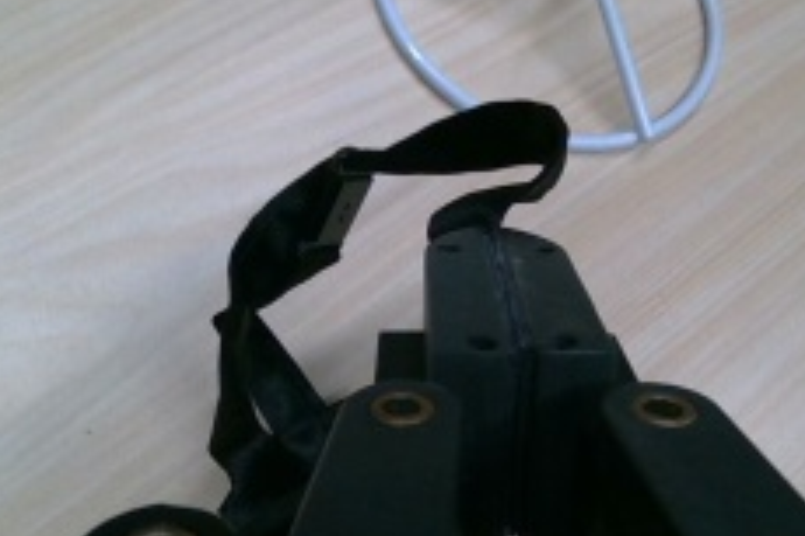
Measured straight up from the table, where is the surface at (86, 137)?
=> Roughly 0 mm.
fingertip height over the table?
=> Roughly 112 mm.
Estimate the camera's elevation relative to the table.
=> Roughly 212 mm.
